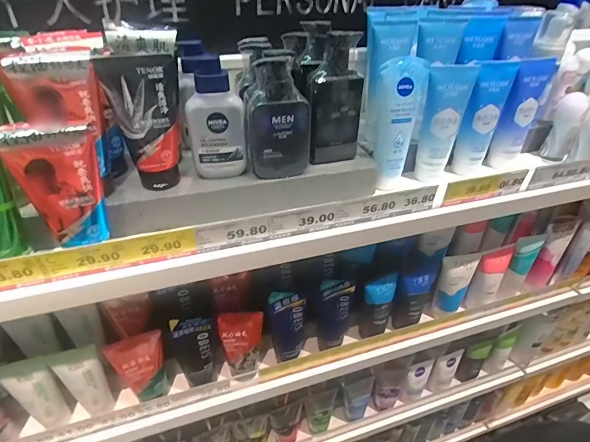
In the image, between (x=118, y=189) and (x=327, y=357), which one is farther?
(x=327, y=357)

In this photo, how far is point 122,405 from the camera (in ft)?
1.860

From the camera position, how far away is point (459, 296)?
0.671 meters

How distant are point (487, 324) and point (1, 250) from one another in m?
0.785

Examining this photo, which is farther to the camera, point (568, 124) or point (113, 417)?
point (568, 124)

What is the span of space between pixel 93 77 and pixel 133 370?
0.385 m

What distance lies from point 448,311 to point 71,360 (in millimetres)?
624

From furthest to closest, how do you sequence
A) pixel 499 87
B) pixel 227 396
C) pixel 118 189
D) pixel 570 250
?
pixel 570 250
pixel 227 396
pixel 499 87
pixel 118 189

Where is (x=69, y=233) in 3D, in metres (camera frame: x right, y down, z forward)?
(-0.223, 0.012, 0.367)

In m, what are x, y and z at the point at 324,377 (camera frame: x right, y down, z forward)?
(0.052, 0.272, 0.643)

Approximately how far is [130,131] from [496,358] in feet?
3.173

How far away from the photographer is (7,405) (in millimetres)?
492

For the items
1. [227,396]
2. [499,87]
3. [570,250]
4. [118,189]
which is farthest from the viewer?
[570,250]

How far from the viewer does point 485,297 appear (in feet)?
2.311

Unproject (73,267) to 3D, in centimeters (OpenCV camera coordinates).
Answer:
(-22.6, 4.8, 37.7)

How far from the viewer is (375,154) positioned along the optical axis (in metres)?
0.514

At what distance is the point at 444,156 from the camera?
0.522m

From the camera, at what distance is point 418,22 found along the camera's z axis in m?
0.489

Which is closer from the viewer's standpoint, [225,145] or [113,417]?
[225,145]

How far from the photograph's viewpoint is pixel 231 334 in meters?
0.562

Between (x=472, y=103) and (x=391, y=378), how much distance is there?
23.67 inches

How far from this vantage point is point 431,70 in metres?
0.470

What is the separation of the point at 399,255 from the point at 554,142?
31.4 centimetres
